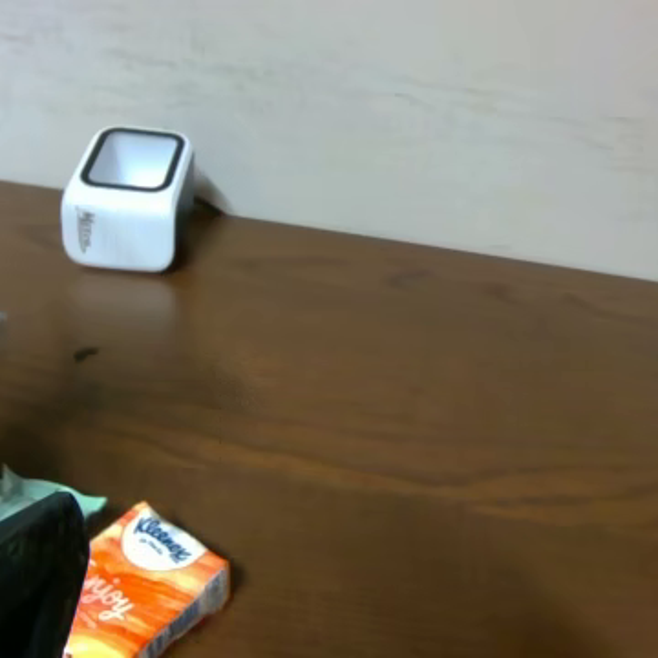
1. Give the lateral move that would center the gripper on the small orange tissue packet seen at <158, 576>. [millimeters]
Left: 83mm
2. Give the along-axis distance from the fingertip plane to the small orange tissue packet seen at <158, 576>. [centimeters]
About 9.2cm
